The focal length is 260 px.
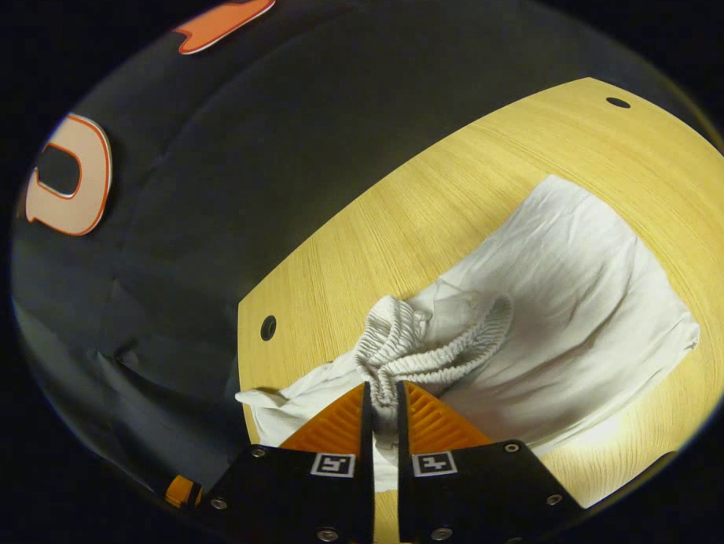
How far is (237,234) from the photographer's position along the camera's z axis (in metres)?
0.389

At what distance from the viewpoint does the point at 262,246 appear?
0.436 meters

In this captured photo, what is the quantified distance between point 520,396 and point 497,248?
0.472 feet

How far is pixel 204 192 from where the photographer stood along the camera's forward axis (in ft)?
0.968

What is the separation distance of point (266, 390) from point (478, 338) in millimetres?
371

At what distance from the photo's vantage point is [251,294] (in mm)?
526

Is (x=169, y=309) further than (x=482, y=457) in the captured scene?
Yes

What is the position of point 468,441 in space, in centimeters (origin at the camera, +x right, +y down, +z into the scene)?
(4.0, 7.5, 7.0)

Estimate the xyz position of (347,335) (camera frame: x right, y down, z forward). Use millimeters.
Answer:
(-19, 93, 315)

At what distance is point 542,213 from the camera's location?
18.2 centimetres

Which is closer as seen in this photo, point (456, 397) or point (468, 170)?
point (456, 397)

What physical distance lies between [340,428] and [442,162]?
40.9 cm

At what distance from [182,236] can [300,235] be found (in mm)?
220

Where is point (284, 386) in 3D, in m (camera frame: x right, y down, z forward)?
(-0.126, 0.203, 0.345)

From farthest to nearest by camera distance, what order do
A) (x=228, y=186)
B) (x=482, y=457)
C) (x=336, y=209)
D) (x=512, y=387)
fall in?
(x=336, y=209) > (x=228, y=186) > (x=512, y=387) > (x=482, y=457)

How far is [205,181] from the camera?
0.924 ft

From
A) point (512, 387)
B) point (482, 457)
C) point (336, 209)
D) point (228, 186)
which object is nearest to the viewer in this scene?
point (482, 457)

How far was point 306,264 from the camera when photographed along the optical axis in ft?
1.455

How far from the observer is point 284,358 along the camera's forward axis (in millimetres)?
373

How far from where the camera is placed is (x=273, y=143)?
0.285 metres

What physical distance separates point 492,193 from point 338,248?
0.252 metres

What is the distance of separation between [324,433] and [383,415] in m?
0.036
